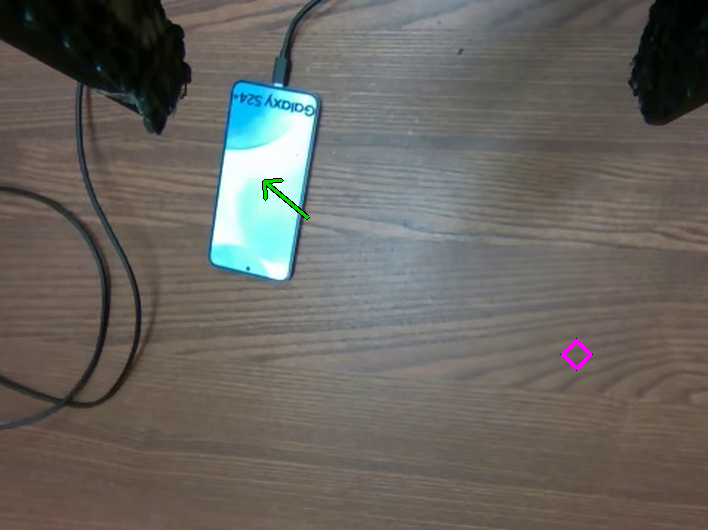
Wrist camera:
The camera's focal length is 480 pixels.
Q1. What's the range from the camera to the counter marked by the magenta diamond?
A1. 0.391 metres

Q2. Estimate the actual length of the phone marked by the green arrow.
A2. 0.156 metres

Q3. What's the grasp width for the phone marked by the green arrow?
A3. 0.076 metres

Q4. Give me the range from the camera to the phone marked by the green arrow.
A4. 0.402 metres

